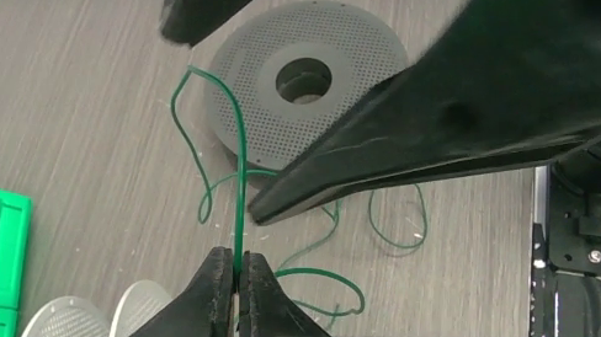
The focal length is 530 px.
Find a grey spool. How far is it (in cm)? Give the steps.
Location: (313, 51)
Opposite edges: (242, 112), (366, 11)
Size in pixels = √((366 − 242)² + (112 − 11)²) = 160 px
True size ≈ 16.3 cm
Depth = focal length × true size ÷ size in pixels = 530 × 16.3 ÷ 160 = 54.0 cm
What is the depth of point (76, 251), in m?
0.56
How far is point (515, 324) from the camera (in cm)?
44.6
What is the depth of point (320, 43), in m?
0.53
